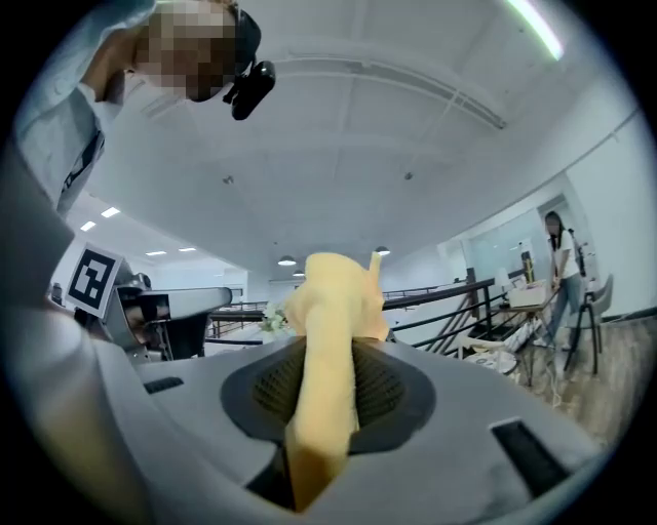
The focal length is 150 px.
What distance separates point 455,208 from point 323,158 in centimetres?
309.7

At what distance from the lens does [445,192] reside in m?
3.049

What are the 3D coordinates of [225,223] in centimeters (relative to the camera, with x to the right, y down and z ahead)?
(-255.2, -86.7, 331.7)

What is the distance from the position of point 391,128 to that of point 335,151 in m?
1.068

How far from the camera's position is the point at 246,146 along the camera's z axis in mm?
2122

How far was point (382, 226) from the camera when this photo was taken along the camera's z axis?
17.485 feet

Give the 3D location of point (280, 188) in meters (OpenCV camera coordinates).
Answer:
(-1.134, -1.633, 3.319)

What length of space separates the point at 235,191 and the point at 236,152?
119.0 centimetres

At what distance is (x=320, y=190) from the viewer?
3.538 m

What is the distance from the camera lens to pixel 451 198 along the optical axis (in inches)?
115.21

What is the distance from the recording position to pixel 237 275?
17.970 feet

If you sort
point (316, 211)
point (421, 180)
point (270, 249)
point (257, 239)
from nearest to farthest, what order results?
point (421, 180) < point (316, 211) < point (257, 239) < point (270, 249)

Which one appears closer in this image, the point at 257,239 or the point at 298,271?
the point at 257,239

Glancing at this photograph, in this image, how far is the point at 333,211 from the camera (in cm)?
445.1

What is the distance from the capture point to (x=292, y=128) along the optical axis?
1.984 m

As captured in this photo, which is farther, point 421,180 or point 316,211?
point 316,211

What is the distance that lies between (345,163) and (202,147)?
266.3 centimetres

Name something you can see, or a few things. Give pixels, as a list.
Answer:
- cloth (333, 297)
